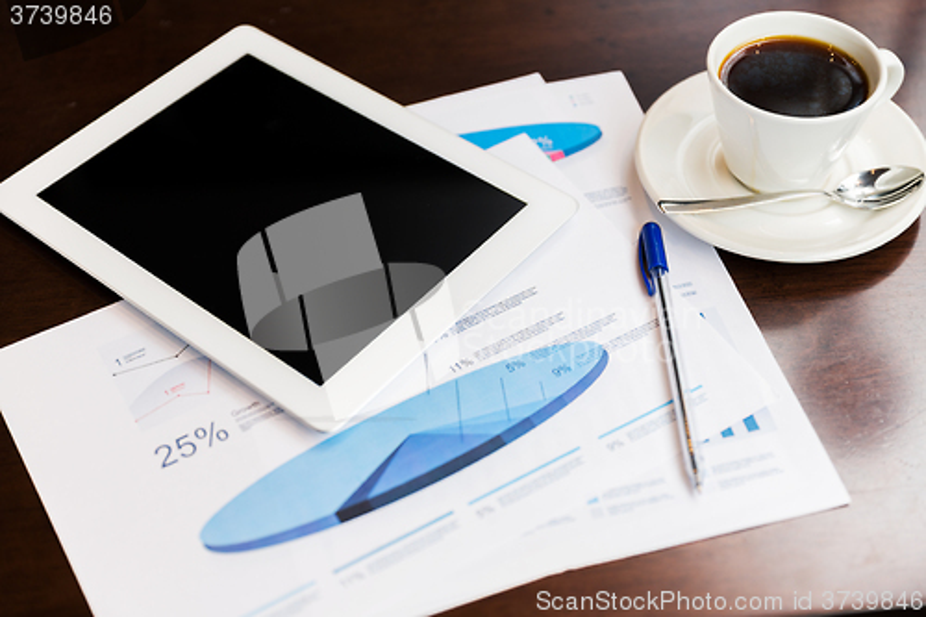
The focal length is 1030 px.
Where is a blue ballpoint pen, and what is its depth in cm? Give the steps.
Location: (669, 338)
Endpoints: (647, 223), (697, 490)
Apparent size = √((697 − 647)² + (490 − 223)²) = 272 px
True size ≈ 12.7 cm
Distance = focal length × true size / apparent size = 1030 × 12.7 / 272 = 48.1 cm
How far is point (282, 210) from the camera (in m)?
0.495
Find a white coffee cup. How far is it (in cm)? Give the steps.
Location: (786, 134)
Endpoints: (738, 176), (854, 30)
Apparent size = √((854 − 738)² + (176 − 30)²) = 186 px
True size ≈ 8.7 cm
Distance = focal length × true size / apparent size = 1030 × 8.7 / 186 = 48.2 cm
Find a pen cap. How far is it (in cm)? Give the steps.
Location: (652, 254)
Endpoints: (650, 223), (650, 295)
Apparent size = 295 − 223 = 72 px
True size ≈ 3.4 cm
Distance = focal length × true size / apparent size = 1030 × 3.4 / 72 = 48.6 cm
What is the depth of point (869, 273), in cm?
49.1
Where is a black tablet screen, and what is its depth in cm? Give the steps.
Location: (284, 212)
Endpoints: (73, 171), (473, 249)
Apparent size = √((473 − 73)² + (249 − 171)²) = 408 px
True size ≈ 19.6 cm
Distance = focal length × true size / apparent size = 1030 × 19.6 / 408 = 49.5 cm
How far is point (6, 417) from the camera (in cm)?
45.5
